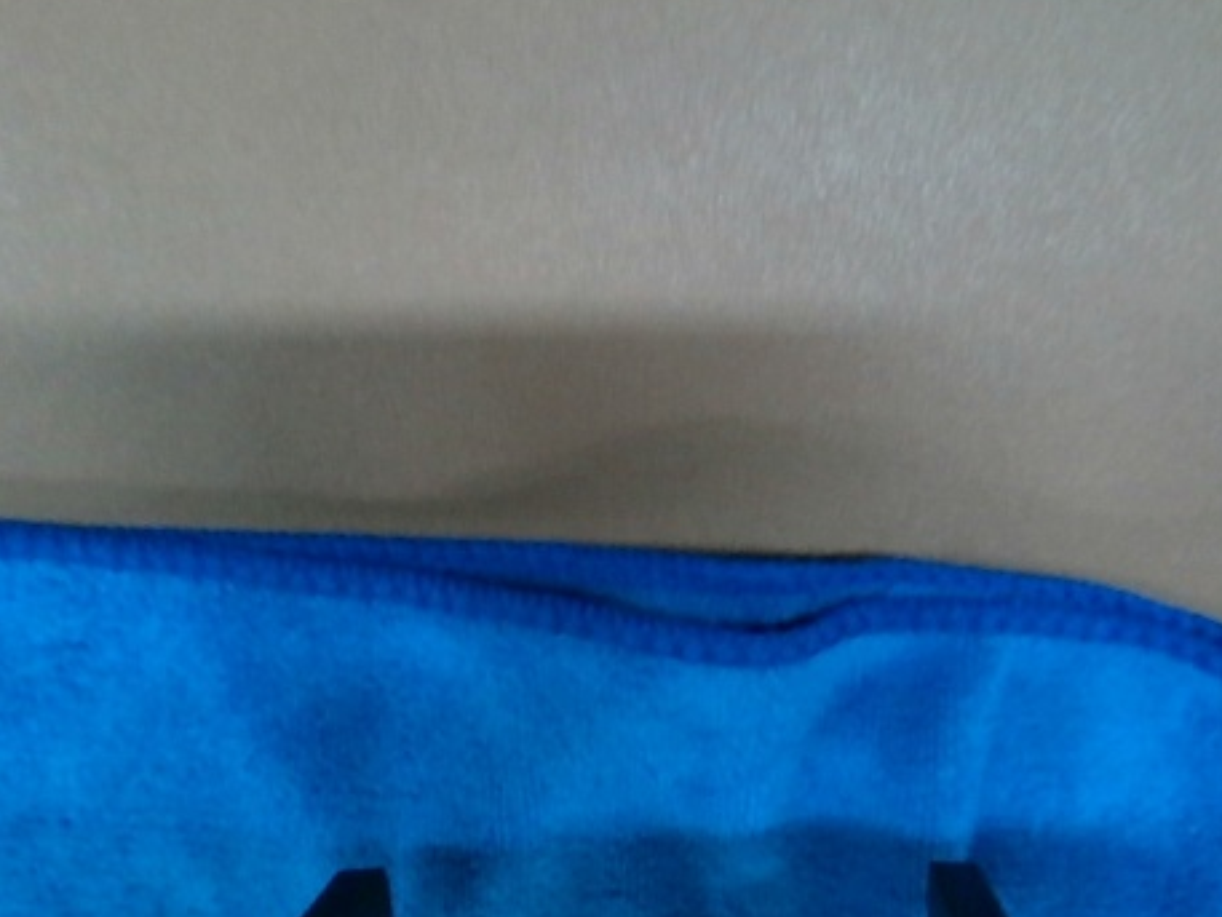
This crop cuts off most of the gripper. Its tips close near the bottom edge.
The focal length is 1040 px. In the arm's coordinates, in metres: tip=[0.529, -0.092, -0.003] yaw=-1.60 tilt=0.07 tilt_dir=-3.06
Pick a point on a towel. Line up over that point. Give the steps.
Towel: at (653, 784)
Spot straight below the gripper: (660, 896)
Error right in the picture ≈ 0.000 m
Error up in the picture ≈ 0.023 m
Picture right, in the arm's axes = (cos(yaw), sin(yaw)) = (cos(-1.60), sin(-1.60)) = (-0.029, -1.000)
Picture up, in the arm's axes = (-sin(yaw), cos(yaw)) = (1.000, -0.029)
Move = error right · picture right + error up · picture up = 0.000 · (-0.029, -1.000) + 0.023 · (1.000, -0.029) = (0.023, -0.001) m
Goal = tip + move = (0.529, -0.092) + (0.023, -0.001) = (0.552, -0.093) m
Length of the move = √(0.023² + (-0.001)²) = 0.023 m
Lined up already (within 0.02 m)? 0.023 ≥ 0.02, so no
